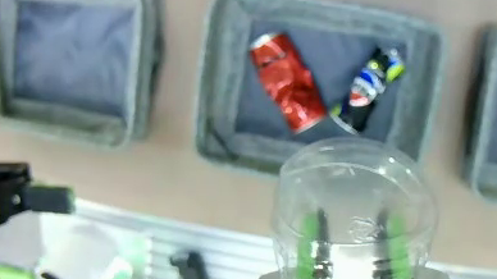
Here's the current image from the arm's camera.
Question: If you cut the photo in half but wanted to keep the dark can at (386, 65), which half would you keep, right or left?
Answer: right

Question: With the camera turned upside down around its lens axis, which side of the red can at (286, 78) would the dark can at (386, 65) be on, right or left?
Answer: left

